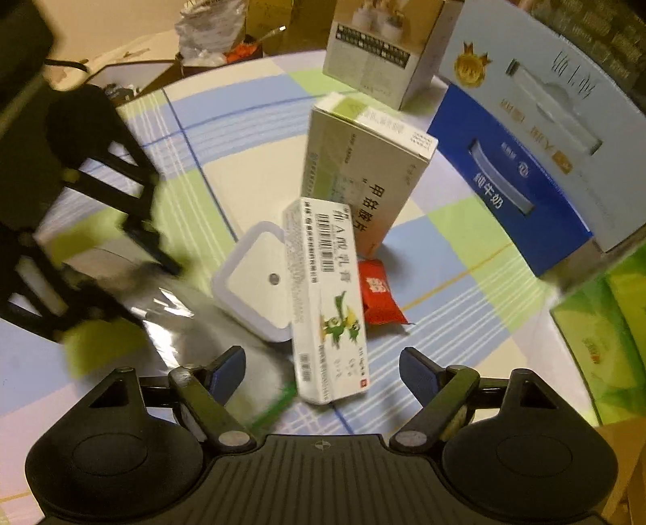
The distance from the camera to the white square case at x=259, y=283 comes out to 7.3 in.
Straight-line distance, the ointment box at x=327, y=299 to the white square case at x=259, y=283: 1.7 in.
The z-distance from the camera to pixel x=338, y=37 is 12.5 in.
